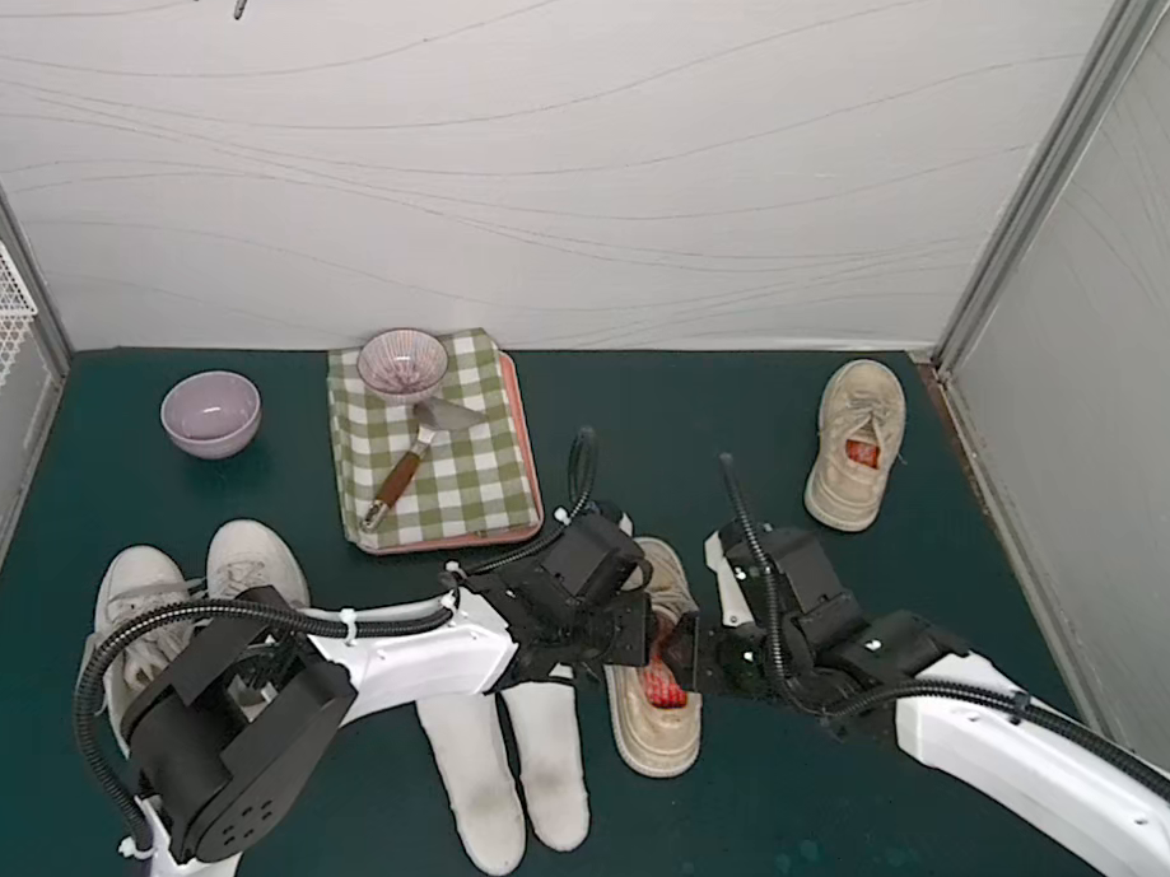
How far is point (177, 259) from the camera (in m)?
1.15
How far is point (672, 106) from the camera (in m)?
0.99
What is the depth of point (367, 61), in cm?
95.4
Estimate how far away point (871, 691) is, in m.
0.58
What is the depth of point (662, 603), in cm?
91.0
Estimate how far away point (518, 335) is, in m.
1.24
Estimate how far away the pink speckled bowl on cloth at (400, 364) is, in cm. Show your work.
Endpoints: (353, 364), (447, 364)
Actual size ≈ 11.9 cm
Size in pixels = 447 − 353 = 94 px
Focal length ≈ 930 px
Depth = focal length × actual size / size in pixels = 930 × 11.9 / 94 = 117.7 cm
